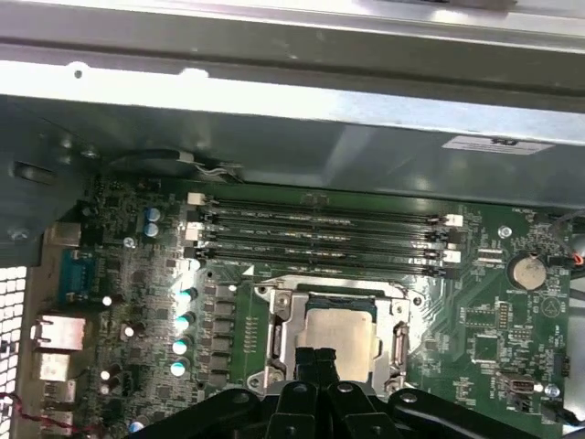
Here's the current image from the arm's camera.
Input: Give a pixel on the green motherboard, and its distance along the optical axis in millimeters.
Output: 494,319, 221 mm
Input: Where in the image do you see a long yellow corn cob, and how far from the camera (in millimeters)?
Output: no long yellow corn cob in this image
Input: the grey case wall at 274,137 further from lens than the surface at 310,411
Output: yes
